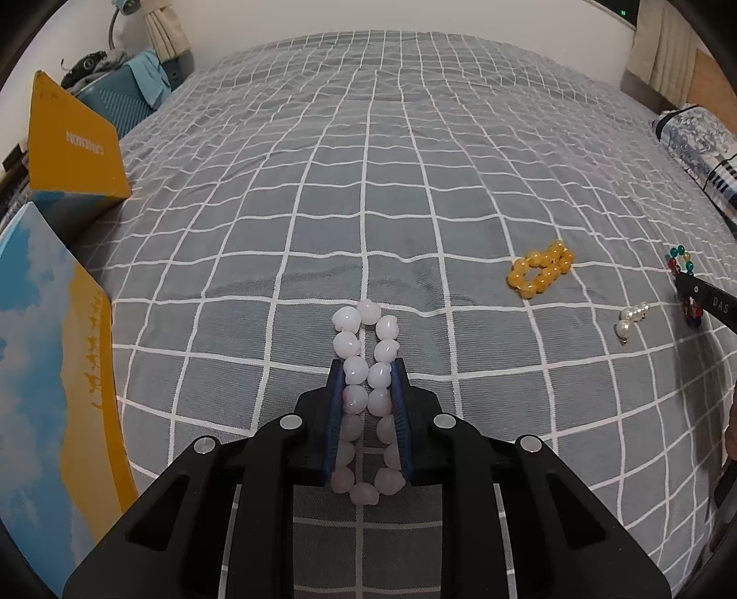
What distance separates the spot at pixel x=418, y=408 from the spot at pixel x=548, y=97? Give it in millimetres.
774 mm
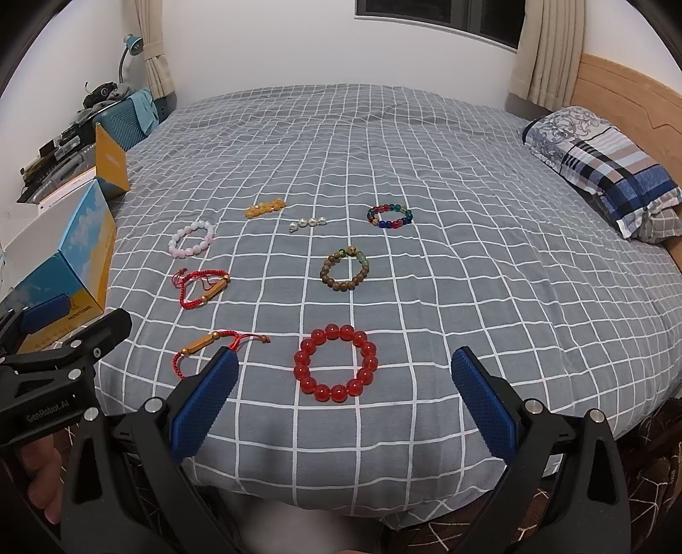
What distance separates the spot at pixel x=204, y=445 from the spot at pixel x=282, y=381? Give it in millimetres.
96 mm
